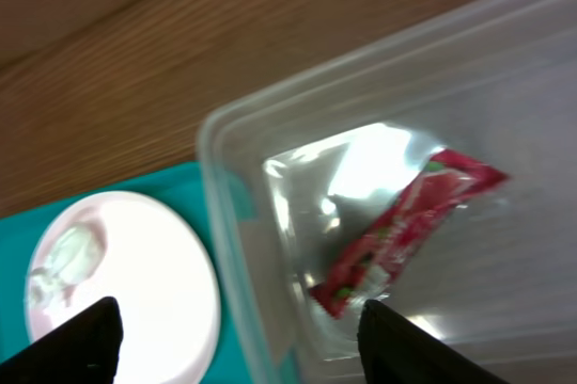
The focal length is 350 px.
Operator: How far are the pincers' tips from the red wrapper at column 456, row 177 in inches? Format: JSON
Robot: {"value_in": 8.0}
